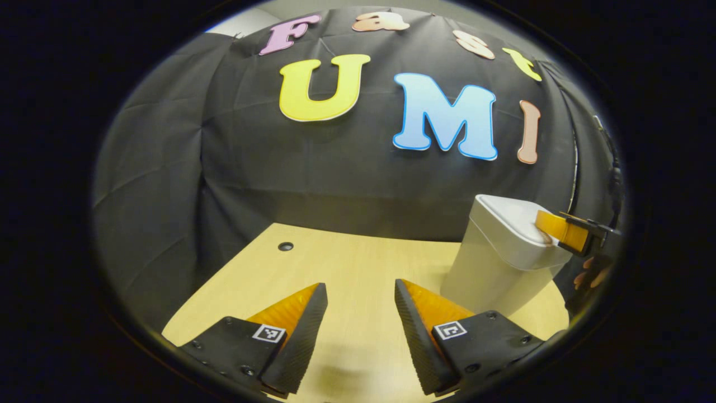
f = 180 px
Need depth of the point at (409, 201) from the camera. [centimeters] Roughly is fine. 60
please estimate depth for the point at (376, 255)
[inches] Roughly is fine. 23
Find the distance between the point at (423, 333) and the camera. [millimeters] 62
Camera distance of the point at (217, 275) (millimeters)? 387
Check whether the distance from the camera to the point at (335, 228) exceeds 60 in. no
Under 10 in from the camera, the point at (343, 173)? no
